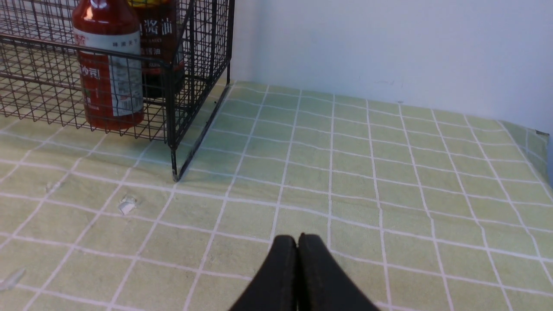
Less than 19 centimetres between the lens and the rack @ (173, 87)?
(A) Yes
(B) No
B
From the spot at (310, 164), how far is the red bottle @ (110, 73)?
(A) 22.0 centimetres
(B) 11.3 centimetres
A
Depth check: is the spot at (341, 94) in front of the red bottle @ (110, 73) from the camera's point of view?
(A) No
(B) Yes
A
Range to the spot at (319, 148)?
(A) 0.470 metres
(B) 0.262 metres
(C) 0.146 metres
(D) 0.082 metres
A
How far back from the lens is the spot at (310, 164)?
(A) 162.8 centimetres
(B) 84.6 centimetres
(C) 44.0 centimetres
C
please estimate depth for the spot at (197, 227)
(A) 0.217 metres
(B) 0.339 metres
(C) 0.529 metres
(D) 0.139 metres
B
